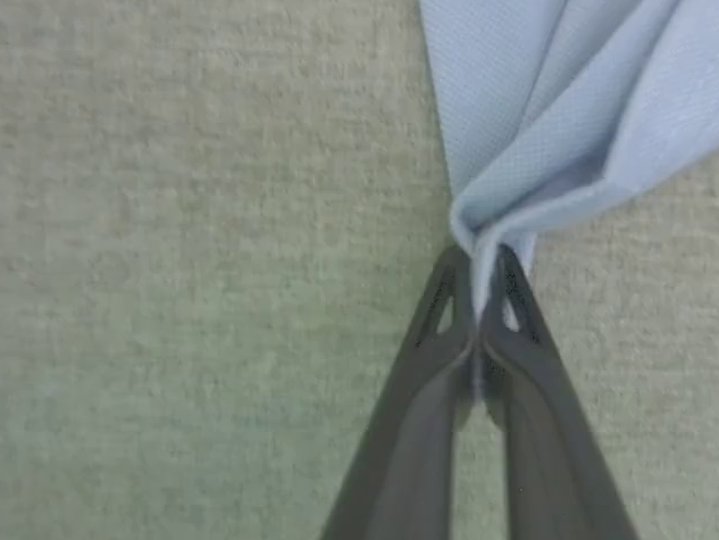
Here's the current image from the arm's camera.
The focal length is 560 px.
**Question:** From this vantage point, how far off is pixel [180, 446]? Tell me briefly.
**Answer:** 0.118 meters, roughly.

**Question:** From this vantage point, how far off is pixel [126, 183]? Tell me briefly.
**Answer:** 0.110 meters, roughly.

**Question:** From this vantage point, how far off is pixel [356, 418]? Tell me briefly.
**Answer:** 0.114 meters, roughly.

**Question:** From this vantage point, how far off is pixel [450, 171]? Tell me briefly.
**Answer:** 0.104 meters, roughly.

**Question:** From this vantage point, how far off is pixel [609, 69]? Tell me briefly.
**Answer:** 0.092 meters, roughly.

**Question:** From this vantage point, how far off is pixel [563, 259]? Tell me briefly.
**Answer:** 0.108 meters, roughly.

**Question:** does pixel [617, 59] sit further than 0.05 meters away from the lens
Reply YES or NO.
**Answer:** YES

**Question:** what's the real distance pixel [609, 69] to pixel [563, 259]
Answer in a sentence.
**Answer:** That's roughly 0.038 meters.

